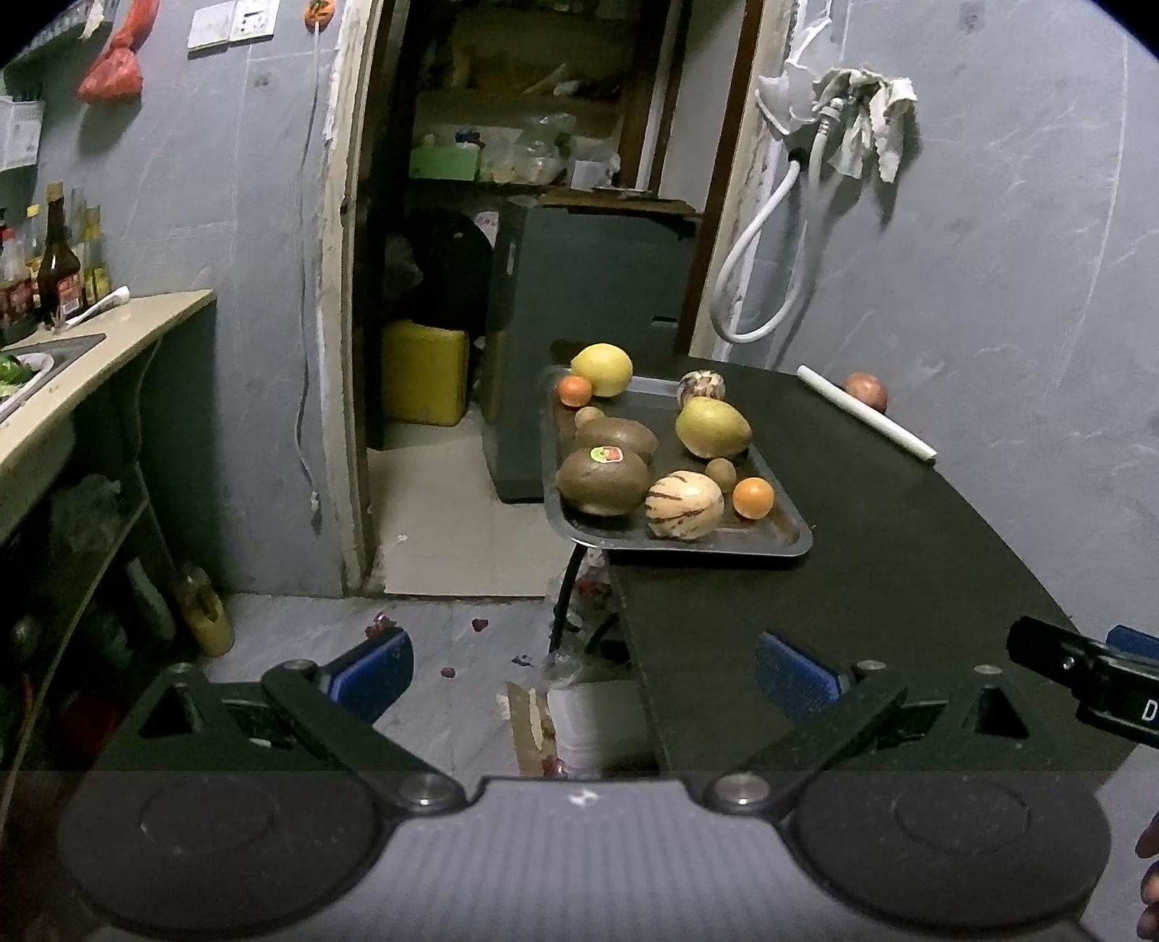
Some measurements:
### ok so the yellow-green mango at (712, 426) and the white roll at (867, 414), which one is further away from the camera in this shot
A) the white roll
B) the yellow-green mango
A

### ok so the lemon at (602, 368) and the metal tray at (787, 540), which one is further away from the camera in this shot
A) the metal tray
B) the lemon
B

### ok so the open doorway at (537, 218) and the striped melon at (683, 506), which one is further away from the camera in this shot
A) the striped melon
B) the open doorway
B

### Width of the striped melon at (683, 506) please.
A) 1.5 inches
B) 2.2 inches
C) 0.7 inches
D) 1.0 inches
B

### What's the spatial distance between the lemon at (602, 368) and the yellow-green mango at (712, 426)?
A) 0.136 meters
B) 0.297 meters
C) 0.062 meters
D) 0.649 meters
A

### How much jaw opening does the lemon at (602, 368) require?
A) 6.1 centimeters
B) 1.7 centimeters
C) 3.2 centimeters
A

